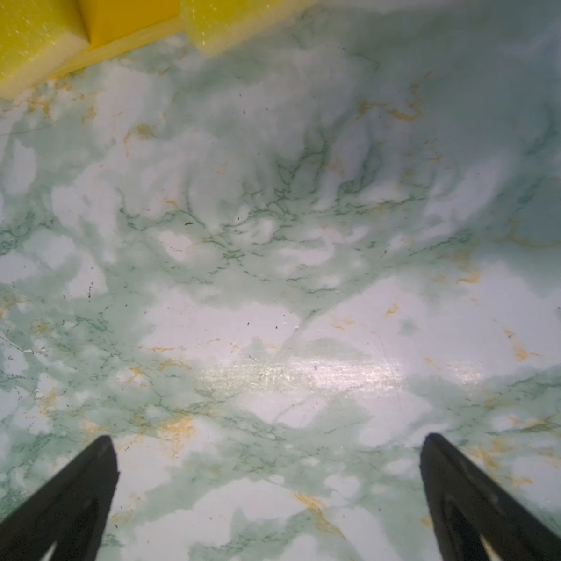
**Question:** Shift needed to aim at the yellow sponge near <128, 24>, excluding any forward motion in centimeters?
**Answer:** 7.0 centimeters to the left, 12.4 centimeters up

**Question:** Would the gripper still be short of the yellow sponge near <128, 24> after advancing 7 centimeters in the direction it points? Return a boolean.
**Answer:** true

